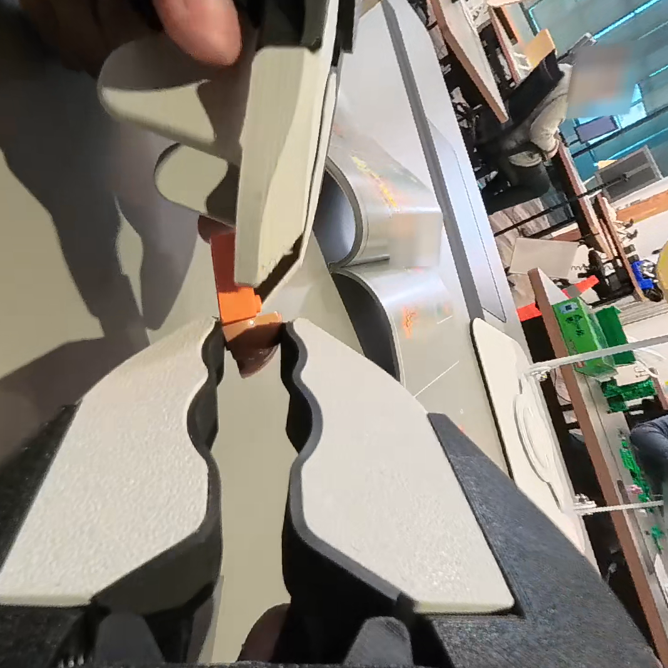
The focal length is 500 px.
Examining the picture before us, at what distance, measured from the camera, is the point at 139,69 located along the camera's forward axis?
0.13 meters

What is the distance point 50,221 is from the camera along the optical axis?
0.514ft

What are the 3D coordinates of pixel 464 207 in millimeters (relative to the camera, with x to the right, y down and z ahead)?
(147, -150, 646)

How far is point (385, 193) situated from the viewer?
1.082ft

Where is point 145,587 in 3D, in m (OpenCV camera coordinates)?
(-0.025, 0.033, 0.061)

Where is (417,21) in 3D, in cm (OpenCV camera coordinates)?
(11.4, -47.0, 81.4)

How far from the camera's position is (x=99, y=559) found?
6.2 centimetres

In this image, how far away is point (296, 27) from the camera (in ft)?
0.39

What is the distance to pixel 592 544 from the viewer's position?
1.66m

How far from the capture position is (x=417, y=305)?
0.34 metres

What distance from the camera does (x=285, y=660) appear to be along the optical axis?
6.80 inches

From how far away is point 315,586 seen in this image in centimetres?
7.1
